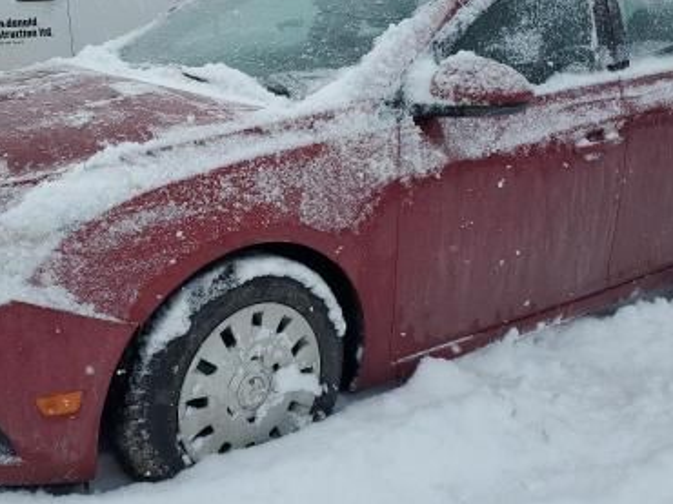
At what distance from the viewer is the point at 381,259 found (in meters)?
2.69

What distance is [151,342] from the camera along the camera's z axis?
2.26 meters

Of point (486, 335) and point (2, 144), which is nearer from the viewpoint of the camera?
point (2, 144)

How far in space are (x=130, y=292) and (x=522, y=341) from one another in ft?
5.59

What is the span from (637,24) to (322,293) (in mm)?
1795

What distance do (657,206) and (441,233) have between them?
1.17m

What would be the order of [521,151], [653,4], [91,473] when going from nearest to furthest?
[91,473] → [521,151] → [653,4]

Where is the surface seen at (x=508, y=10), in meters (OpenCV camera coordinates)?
(0.59, -0.84, 3.06)

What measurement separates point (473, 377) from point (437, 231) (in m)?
0.54

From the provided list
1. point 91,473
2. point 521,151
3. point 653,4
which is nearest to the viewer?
point 91,473

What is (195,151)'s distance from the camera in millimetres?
2341

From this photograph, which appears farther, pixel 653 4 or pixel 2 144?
pixel 653 4

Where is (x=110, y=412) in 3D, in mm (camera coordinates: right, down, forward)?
(-606, 428, 2365)

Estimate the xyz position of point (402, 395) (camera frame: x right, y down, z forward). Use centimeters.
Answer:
(21, 46, 288)

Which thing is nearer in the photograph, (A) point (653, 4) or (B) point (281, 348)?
(B) point (281, 348)

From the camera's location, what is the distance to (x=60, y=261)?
2.09m

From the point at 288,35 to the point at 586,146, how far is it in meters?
1.13

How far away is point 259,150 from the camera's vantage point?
2.43 meters

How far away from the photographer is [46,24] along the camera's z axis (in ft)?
18.7

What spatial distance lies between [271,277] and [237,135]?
41 centimetres

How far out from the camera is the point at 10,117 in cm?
264

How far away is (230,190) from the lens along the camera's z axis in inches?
91.9

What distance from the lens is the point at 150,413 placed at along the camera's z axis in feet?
7.61
